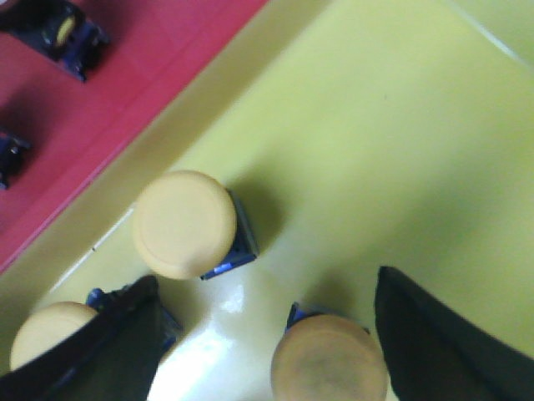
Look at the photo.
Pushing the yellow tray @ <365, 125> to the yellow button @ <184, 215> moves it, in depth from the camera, closer
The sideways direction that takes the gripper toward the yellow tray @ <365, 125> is right.
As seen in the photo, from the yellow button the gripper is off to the right.
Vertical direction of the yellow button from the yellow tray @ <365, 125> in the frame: down
